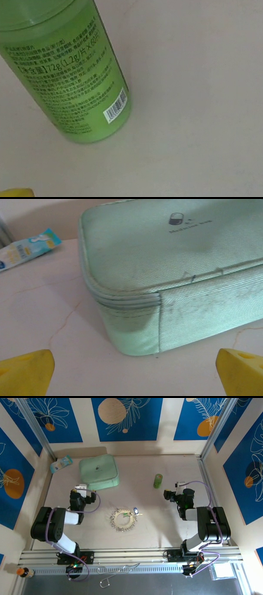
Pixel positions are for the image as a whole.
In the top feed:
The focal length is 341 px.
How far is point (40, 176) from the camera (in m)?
0.190
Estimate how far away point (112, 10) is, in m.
0.277
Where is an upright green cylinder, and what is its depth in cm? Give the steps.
Pixel: (50, 38)
Opposite edges: (7, 65), (95, 2)
Apparent size = √((95 - 7)² + (65 - 2)²) = 108 px
True size ≈ 4.7 cm
Distance = focal length × true size / apparent size = 341 × 4.7 / 108 = 14.8 cm
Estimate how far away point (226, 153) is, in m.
0.181
